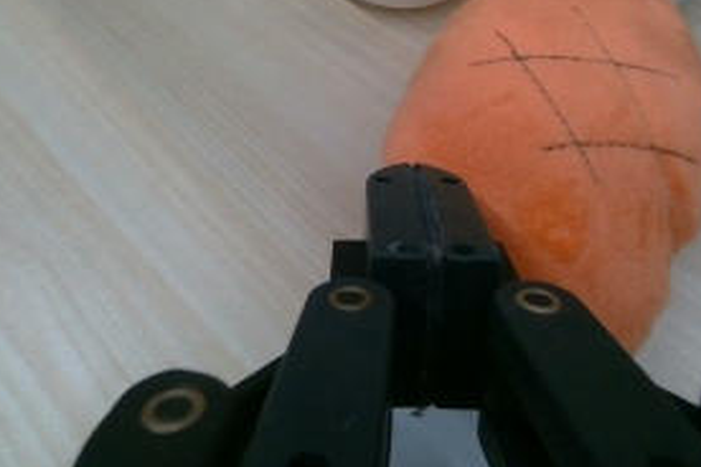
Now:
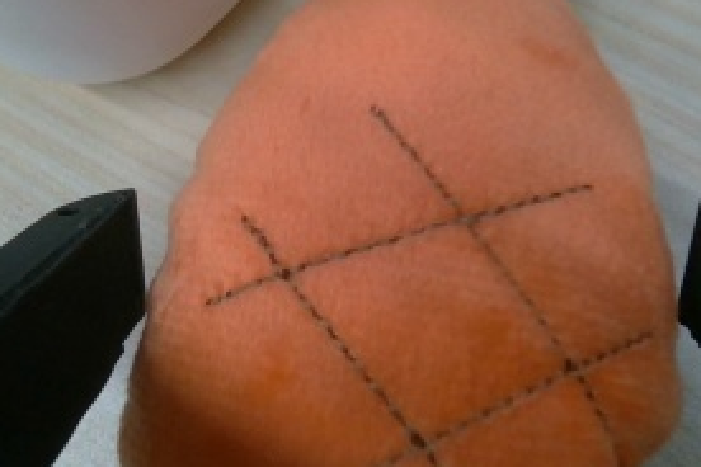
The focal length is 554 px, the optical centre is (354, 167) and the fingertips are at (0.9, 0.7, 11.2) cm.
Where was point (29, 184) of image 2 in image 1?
[331, 65]
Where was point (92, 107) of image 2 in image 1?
[373, 26]
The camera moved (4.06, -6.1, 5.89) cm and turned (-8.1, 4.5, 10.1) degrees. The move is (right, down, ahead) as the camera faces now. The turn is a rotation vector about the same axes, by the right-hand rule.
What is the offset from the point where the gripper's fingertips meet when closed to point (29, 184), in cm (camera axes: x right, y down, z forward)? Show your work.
Match in image 1: (331, 65)
Lens distortion: small
Corrected for the turn = (331, 65) rotated by (8.1, -4.5, -10.1) degrees = (260, -10)
Parallax in x = 260 - 29 = 231 px
Pixels from centre = 260 - 354 = -94 px
Depth = (focal length * move right - pixels from centre * move ahead) / parallax = (554 * 4.06 - (-94) * 5.89) / 231 = (2249.24 - (-553.66)) / 231 = 2802.9 / 231 = 12.1 cm
Right of the camera = (x - centre x) * depth / focal length = (29 - 354) * 12.1 / 554 = -7.1 cm
Down from the camera = (y - centre y) * depth / focal length = (184 - 167) * 12.1 / 554 = 0.4 cm
Offset = (right, down, depth) - fingertips = (-7.1, 0.4, 12.1) - (0.9, 0.7, 11.2) = (-8.0, -0.3, 0.9) cm
Between the fingers? no
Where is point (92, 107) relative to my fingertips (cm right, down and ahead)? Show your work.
Match in image 1: (373, 26)
Lens distortion: small
Corrected for the turn = (373, 26) rotated by (8.1, -4.5, -10.1) degrees = (296, -58)
Parallax in x = 296 - 92 = 204 px
Pixels from centre = 296 - 354 = -58 px
Depth = (focal length * move right - pixels from centre * move ahead) / parallax = (554 * 4.06 - (-58) * 5.89) / 204 = (2249.24 - (-341.62)) / 204 = 2590.86 / 204 = 12.7 cm
Right of the camera = (x - centre x) * depth / focal length = (92 - 354) * 12.7 / 554 = -6.0 cm
Down from the camera = (y - centre y) * depth / focal length = (107 - 167) * 12.7 / 554 = -1.4 cm
Offset = (right, down, depth) - fingertips = (-6.0, -1.4, 12.7) - (0.9, 0.7, 11.2) = (-6.9, -2.1, 1.5) cm
Between the fingers? no
